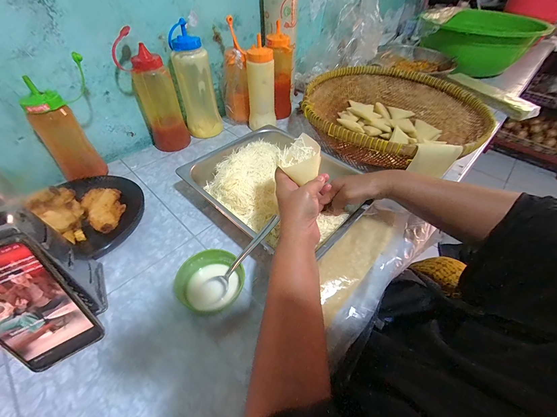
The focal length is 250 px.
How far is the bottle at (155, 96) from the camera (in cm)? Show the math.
Opposite edges: (123, 27), (182, 149)
True size ≈ 30.9 cm
Size in pixels = sqrt((182 - 123)^2 + (149 - 27)^2) = 136 px
Distance = focal length * true size / size in pixels = 250 * 30.9 / 136 = 56.8 cm
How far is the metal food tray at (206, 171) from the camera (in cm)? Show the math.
Opposite edges: (176, 174), (356, 170)
True size ≈ 35.4 cm
Size in pixels = sqrt((356 - 176)^2 + (174 - 170)^2) = 180 px
Distance = focal length * true size / size in pixels = 250 * 35.4 / 180 = 49.2 cm
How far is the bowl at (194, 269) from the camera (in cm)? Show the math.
Opposite edges: (173, 281), (244, 281)
True size ≈ 10.4 cm
Size in pixels = 244 - 173 = 71 px
Distance = focal length * true size / size in pixels = 250 * 10.4 / 71 = 36.6 cm
